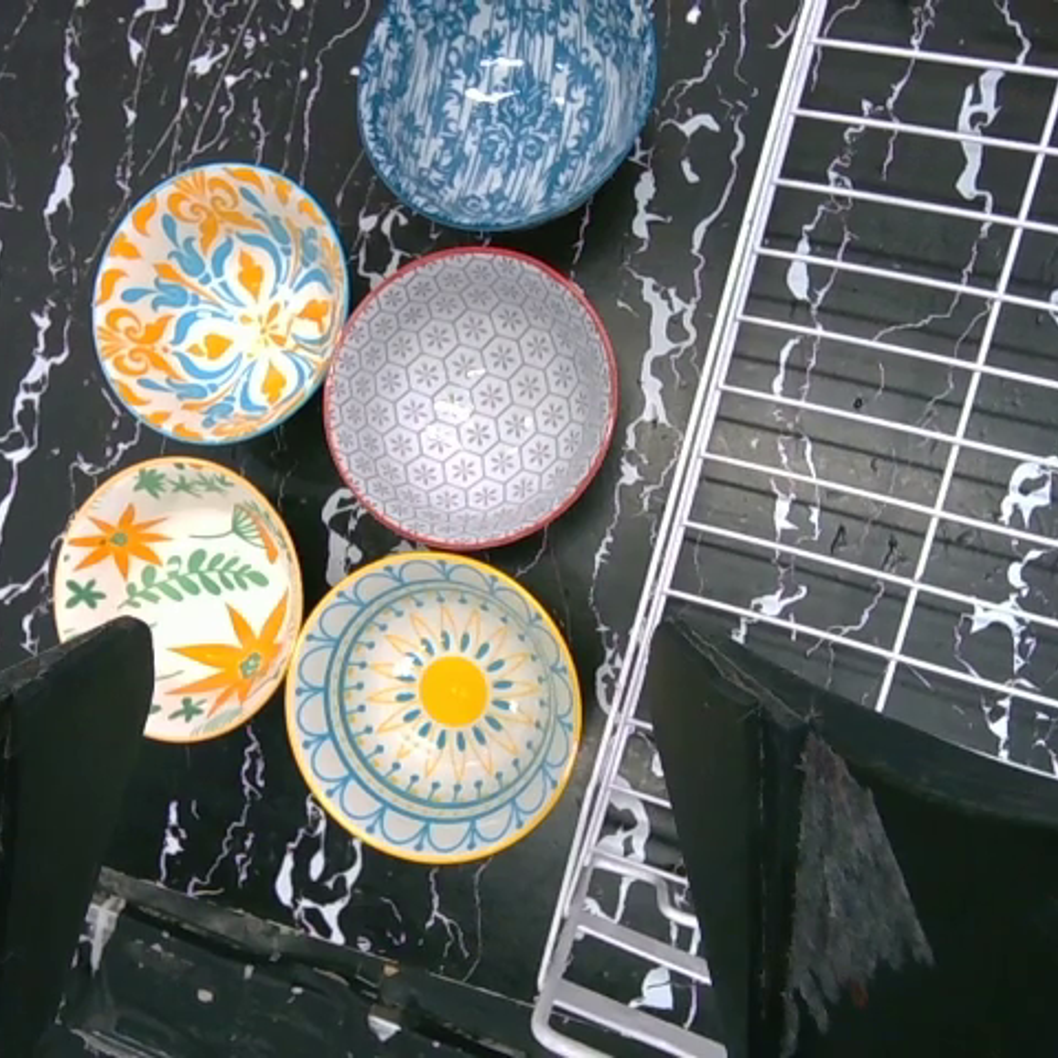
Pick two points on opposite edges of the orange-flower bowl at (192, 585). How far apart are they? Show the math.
True size ≈ 12.0 cm
Opposite edges: (95, 494), (274, 691)
Apparent size = √((274 - 95)² + (691 - 494)²) = 266 px
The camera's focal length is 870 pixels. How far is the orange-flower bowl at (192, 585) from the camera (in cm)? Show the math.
Distance = focal length × true size / apparent size = 870 × 12.0 / 266 = 39.2 cm
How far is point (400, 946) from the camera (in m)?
0.40
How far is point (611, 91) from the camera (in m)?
0.36
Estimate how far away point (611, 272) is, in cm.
37.9
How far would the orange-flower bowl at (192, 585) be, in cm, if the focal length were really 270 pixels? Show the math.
Distance = focal length × true size / apparent size = 270 × 12.0 / 266 = 12.2 cm
